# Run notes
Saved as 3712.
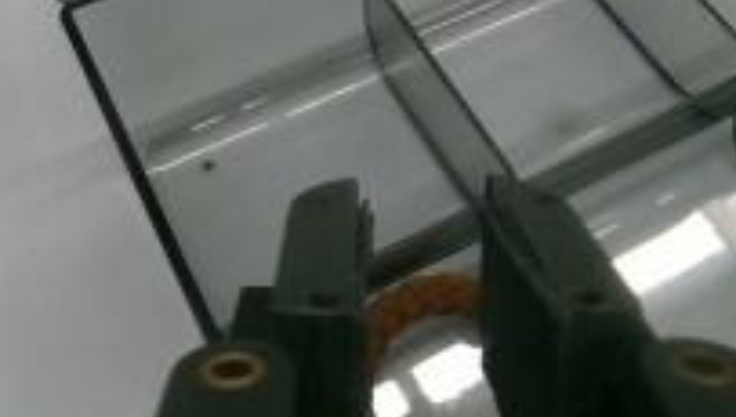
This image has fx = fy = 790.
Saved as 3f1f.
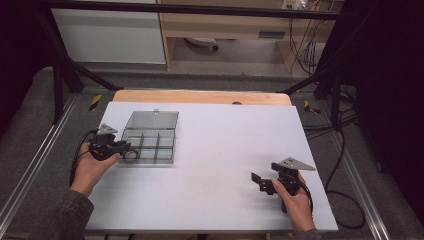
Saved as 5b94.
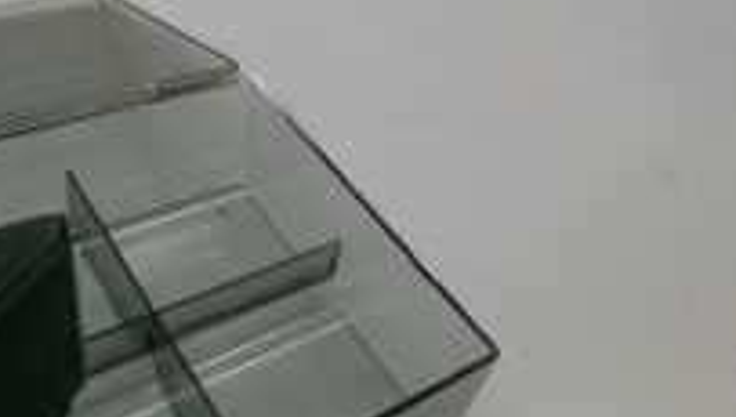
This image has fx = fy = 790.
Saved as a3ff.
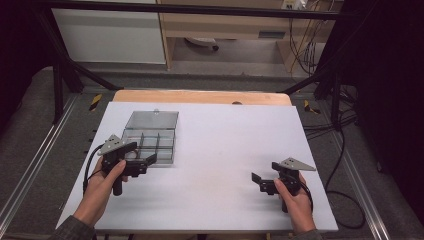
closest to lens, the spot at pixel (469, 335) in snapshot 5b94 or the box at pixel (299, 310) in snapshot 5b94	The spot at pixel (469, 335) in snapshot 5b94
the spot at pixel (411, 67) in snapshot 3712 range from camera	167 mm
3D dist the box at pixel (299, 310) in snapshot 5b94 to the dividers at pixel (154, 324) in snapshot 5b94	51 mm
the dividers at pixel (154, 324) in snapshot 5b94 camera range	201 mm
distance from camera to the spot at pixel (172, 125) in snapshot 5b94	245 mm
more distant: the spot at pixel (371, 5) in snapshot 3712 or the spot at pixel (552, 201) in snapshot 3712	The spot at pixel (371, 5) in snapshot 3712
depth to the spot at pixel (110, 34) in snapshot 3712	153 mm
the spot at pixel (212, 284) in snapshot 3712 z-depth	160 mm
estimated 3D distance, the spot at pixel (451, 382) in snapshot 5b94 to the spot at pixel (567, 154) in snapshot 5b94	175 mm
